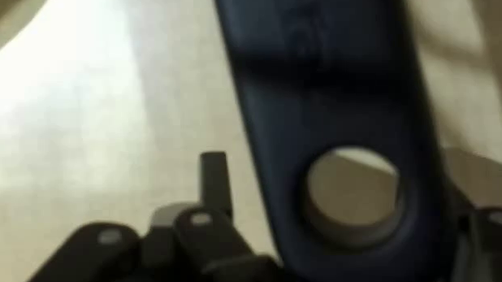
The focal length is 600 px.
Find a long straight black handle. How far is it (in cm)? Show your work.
Location: (323, 59)
Edges: (236, 84), (413, 43)
Span in the image = sqrt((413 - 236)^2 + (84 - 43)^2) = 182 px
Real span: about 3.3 cm
Depth = focal length * real span / span in the image = 600 * 3.3 / 182 = 10.9 cm
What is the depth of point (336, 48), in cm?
10.7
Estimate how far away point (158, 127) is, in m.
0.203
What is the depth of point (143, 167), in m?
0.207
